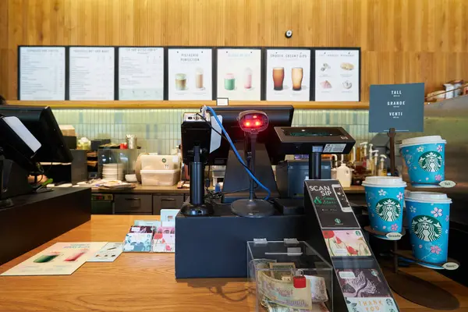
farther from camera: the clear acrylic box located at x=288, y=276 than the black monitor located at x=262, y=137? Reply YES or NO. NO
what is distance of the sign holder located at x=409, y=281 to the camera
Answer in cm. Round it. 91cm or so.
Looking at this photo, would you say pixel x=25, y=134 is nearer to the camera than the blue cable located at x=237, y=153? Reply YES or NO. NO
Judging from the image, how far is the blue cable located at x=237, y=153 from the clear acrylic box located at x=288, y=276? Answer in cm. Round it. Around 35cm, point to point.
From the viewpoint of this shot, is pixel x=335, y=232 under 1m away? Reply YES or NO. YES
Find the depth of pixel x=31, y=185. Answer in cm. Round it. That's 140cm.
